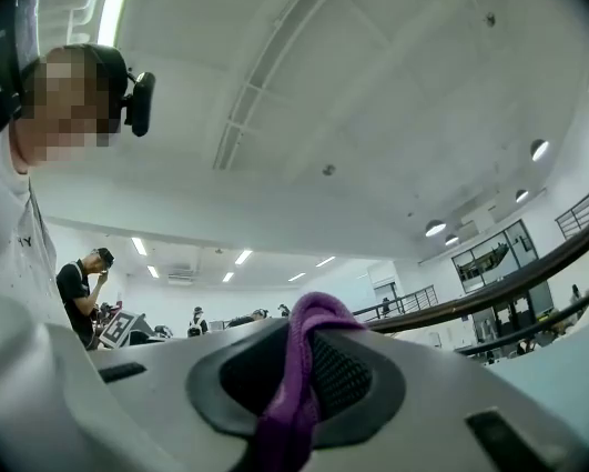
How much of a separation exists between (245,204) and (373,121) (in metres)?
2.356

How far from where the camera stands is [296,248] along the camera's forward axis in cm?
280.7

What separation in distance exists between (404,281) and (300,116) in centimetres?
523.3

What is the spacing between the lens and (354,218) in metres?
3.642

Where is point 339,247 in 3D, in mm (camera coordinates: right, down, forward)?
(916, 224, 3301)

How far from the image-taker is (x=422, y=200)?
11.593 feet

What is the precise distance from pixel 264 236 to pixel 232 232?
0.496 meters

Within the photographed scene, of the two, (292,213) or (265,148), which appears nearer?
(265,148)

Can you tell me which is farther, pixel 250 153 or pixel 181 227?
pixel 250 153

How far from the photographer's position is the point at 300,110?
1.976m

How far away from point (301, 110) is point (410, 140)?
1.940 meters

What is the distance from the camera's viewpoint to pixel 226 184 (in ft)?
8.448

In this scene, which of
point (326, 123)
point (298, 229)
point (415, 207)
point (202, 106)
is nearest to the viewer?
point (202, 106)

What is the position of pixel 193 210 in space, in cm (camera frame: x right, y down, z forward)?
(-144.5, -36.5, 219.0)

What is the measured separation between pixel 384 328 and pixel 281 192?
2665 millimetres

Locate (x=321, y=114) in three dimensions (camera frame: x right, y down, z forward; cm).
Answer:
(36.7, -170.5, 204.6)

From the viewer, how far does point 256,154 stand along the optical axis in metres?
2.501

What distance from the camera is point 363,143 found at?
7.885 feet

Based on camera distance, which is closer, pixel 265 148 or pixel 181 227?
pixel 181 227

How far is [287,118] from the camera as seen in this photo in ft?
6.771

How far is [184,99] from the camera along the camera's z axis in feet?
5.176

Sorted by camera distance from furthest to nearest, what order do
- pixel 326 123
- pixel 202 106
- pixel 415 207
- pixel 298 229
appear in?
pixel 415 207 → pixel 298 229 → pixel 326 123 → pixel 202 106

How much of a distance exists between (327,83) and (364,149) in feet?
4.001
